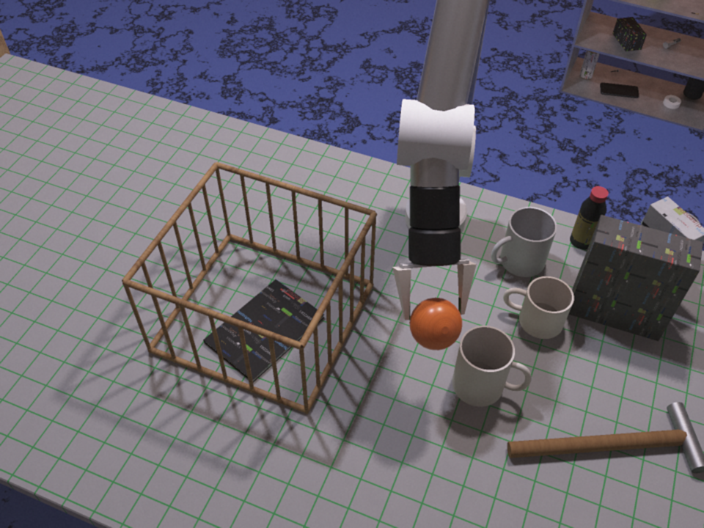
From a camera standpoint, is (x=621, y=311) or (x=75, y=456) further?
(x=621, y=311)

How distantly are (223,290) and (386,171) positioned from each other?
44.5cm

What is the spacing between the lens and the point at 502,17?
11.205 ft

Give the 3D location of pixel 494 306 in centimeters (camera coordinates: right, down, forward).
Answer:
(26.0, 7.8, 135.6)

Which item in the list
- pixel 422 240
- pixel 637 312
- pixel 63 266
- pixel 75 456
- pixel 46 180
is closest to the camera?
pixel 422 240

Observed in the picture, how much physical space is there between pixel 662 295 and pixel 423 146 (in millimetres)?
510

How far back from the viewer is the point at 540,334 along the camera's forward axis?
1.304 meters

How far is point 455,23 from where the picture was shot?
1.016m

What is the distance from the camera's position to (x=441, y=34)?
1023 millimetres

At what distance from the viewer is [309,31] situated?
3330 millimetres

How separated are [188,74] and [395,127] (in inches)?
36.28

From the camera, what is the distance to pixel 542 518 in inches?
43.62

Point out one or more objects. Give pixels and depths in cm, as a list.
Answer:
- hammer (622, 441): 116.2 cm
- mug (523, 250): 134.7 cm

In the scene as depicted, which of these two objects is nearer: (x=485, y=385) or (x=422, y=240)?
(x=422, y=240)

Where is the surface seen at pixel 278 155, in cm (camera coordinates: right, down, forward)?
(-16.0, -23.4, 160.9)

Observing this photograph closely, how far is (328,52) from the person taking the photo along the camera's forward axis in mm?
3232

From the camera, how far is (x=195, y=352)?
3.986 ft

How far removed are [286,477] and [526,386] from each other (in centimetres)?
40.6
